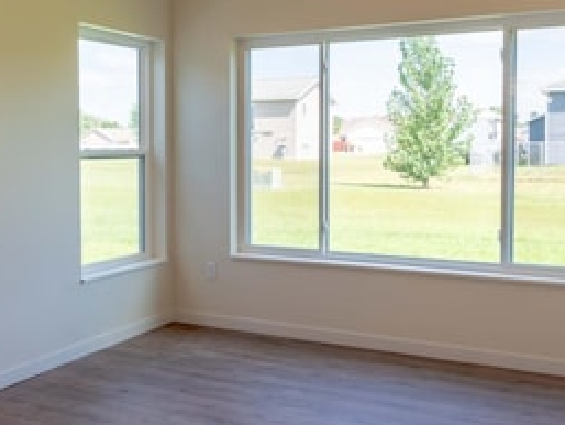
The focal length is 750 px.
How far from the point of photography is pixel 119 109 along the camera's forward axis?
16.5 ft

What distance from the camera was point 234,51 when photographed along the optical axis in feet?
17.0

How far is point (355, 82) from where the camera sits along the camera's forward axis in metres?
4.97

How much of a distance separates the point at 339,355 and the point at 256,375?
0.66m

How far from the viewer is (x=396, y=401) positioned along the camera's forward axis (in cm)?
389

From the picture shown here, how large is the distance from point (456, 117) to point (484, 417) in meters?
1.86

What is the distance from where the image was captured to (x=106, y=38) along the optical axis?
191 inches

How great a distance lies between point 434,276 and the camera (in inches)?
185

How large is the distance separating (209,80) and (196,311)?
5.46 feet

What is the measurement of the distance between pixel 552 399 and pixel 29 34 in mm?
3399

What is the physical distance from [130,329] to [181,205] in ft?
3.13

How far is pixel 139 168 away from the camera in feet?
17.2

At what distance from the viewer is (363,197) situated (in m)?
5.03

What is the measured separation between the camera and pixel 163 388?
4059 mm

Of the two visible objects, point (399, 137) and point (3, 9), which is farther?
point (399, 137)

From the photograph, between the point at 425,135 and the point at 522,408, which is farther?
the point at 425,135

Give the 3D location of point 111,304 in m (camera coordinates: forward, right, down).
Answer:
(4.89, -1.13, 0.60)

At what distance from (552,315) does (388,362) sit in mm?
985

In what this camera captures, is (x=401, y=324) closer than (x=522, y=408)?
No

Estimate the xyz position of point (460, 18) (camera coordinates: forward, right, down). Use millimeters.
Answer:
(4457, 1049, -1150)

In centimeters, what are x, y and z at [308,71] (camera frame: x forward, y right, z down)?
(509, 17, -96)
